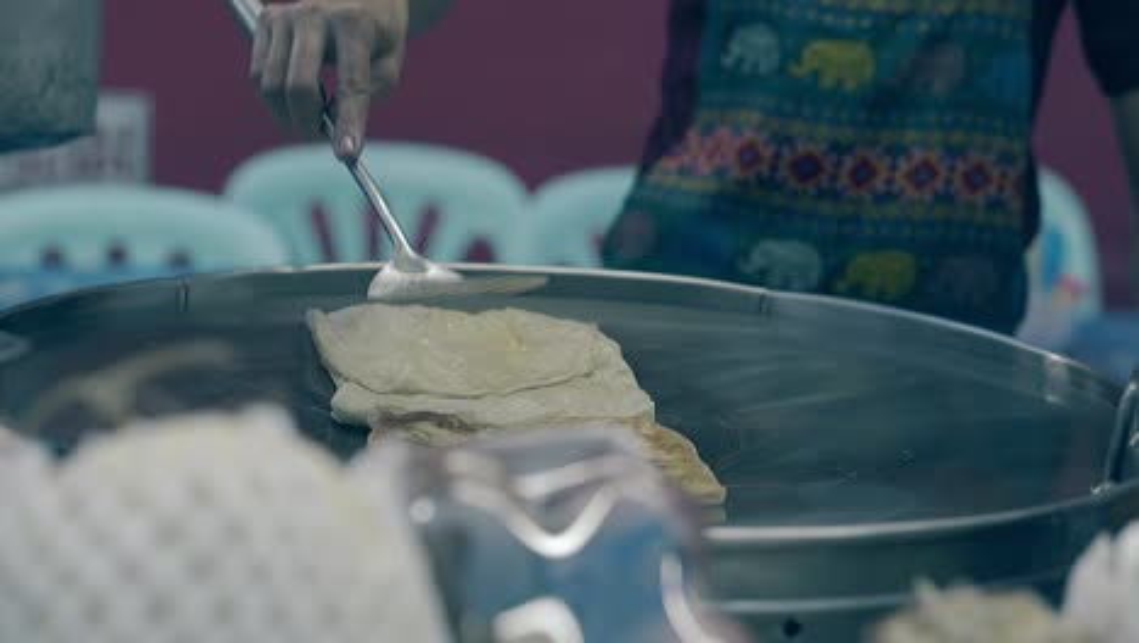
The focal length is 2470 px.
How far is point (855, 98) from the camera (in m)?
2.179
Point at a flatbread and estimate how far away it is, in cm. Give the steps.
Position in the image: (487, 378)
Opposite edges: (312, 334), (721, 485)
Size in pixels = √((721 - 312)² + (485 - 334)²) = 436 px
True size ≈ 29.6 cm
Depth = focal length × true size / size in pixels = 2470 × 29.6 / 436 = 167.7 cm
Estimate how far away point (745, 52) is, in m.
2.198
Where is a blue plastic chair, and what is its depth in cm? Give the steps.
Position in the image: (410, 186)
Opposite edges: (225, 191), (522, 210)
Size in pixels = √((522 - 225)² + (210 - 191)²) = 298 px
True size ≈ 39.5 cm
Depth = focal length × true size / size in pixels = 2470 × 39.5 / 298 = 327.4 cm
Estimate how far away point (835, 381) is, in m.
1.676
